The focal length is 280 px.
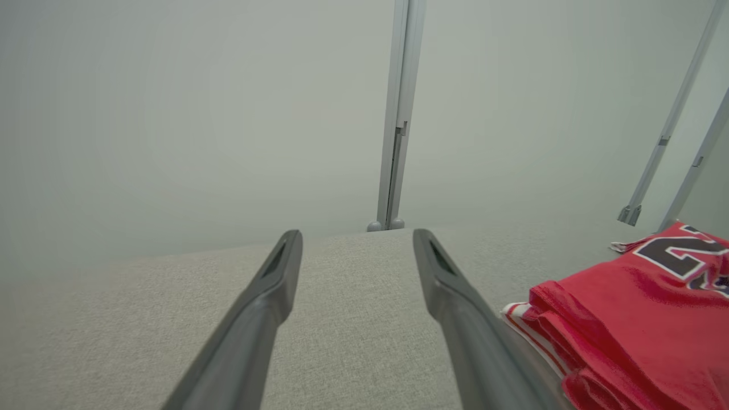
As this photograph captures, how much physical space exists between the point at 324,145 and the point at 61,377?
21.68 inches

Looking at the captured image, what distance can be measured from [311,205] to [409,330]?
0.492 metres

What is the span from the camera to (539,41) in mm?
695

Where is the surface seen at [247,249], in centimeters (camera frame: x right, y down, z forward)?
(-16.7, 4.5, 39.0)

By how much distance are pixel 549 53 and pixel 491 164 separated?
317mm

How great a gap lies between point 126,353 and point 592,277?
1.296ft

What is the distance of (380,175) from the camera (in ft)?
2.362

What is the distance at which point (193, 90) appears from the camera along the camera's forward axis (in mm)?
522

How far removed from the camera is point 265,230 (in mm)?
682

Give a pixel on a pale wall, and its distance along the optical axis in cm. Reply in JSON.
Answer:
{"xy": [171, 113], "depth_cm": 52.6}

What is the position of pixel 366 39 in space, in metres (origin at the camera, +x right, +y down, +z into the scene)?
(0.001, -0.376, 0.581)

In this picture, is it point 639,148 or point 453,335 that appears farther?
point 639,148

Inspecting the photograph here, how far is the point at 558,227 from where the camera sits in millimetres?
508

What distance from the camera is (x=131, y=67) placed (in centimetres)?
47.6

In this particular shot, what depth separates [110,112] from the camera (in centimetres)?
49.2

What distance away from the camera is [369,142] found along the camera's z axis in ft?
2.216

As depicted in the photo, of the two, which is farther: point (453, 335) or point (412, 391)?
point (412, 391)
